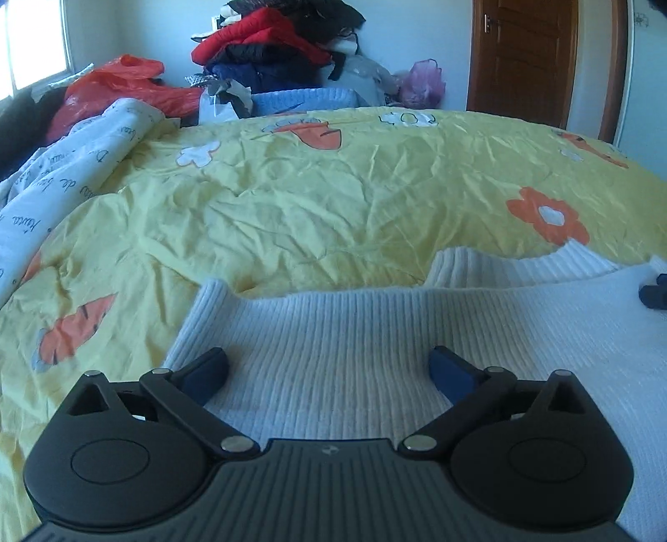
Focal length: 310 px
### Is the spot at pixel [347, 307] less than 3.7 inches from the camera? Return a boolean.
false

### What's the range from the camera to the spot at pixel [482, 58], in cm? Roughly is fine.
I'd estimate 153 centimeters.

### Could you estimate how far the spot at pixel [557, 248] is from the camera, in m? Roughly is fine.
It's about 0.22 meters away.

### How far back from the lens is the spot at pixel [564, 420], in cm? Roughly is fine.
Roughly 5 centimeters from the viewpoint.

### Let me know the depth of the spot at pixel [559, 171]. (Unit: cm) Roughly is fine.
Close to 32 centimeters.

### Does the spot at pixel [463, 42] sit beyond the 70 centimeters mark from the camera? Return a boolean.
true

